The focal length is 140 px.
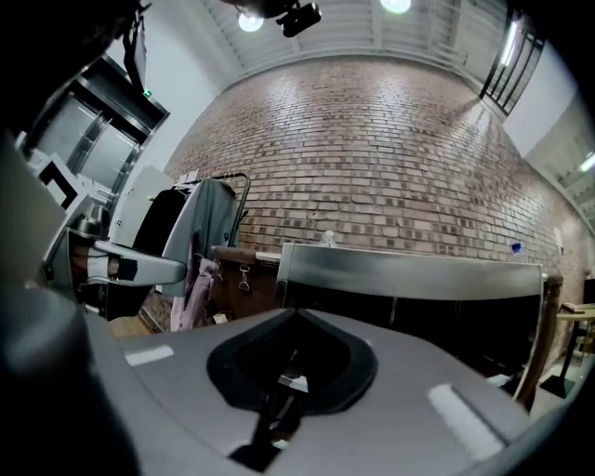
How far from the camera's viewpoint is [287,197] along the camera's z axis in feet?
2.949

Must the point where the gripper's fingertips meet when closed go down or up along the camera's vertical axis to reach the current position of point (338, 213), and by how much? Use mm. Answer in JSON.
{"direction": "up", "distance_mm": 190}

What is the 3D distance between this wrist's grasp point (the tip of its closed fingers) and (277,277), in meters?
0.190

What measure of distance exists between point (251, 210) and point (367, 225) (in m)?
0.756

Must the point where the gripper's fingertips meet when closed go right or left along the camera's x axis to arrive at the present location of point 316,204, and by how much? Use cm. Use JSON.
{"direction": "right", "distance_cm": 11.0}

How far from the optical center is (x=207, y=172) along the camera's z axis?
4.104 ft

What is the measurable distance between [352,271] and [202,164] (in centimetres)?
189.8

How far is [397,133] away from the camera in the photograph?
2.695 feet

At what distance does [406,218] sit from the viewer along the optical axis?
672mm

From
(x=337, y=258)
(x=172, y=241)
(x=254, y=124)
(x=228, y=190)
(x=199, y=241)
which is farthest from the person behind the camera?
(x=254, y=124)

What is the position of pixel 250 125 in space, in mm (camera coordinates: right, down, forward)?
(-560, -1283, 1306)

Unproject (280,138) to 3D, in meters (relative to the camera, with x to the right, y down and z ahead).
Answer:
(-0.170, -0.869, 1.089)

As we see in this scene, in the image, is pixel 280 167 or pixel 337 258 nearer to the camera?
pixel 337 258

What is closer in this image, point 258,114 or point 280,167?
point 280,167

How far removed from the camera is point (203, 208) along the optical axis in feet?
1.753

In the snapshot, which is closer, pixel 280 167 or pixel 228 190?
pixel 228 190

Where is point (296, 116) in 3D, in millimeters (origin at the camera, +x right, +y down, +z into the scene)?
(-34, -1201, 1145)

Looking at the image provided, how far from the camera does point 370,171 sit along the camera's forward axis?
79.9cm

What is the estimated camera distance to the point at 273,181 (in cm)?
96.6

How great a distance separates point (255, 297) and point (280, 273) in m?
0.113

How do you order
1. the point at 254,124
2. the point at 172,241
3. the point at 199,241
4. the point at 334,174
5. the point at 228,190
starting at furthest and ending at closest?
the point at 254,124
the point at 334,174
the point at 228,190
the point at 199,241
the point at 172,241

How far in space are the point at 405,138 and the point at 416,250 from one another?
86.8 centimetres

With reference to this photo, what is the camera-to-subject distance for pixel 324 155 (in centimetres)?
91.6

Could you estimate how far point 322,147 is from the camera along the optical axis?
944 millimetres

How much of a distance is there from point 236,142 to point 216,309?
5.191 feet

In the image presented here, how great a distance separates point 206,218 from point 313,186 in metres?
0.642

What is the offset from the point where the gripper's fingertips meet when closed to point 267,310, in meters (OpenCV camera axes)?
(-0.072, 0.127, 0.212)
